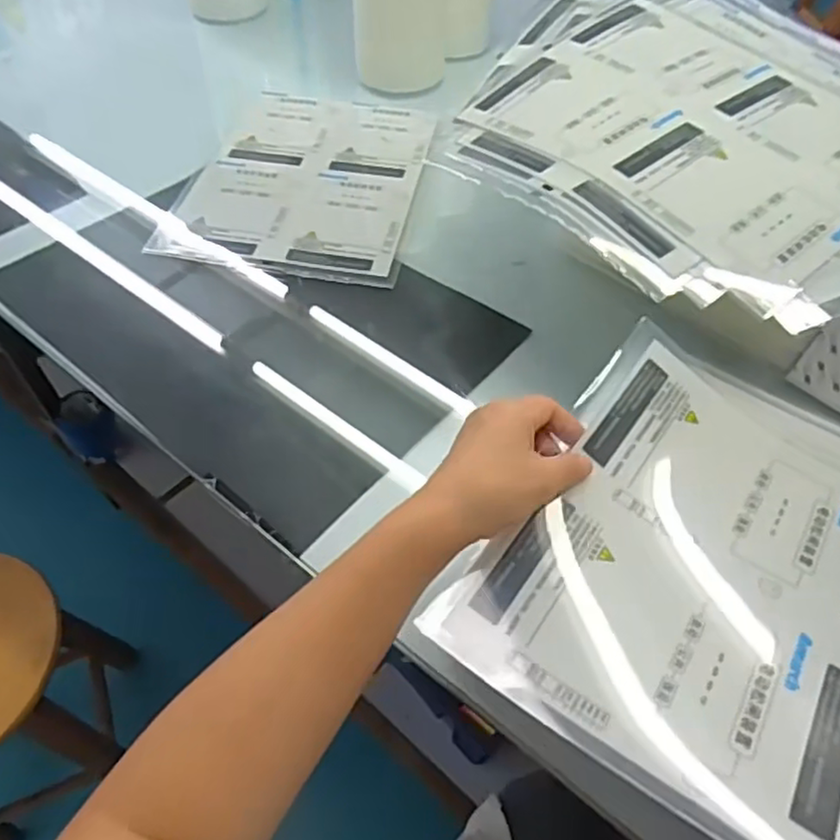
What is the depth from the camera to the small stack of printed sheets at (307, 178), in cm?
85.1
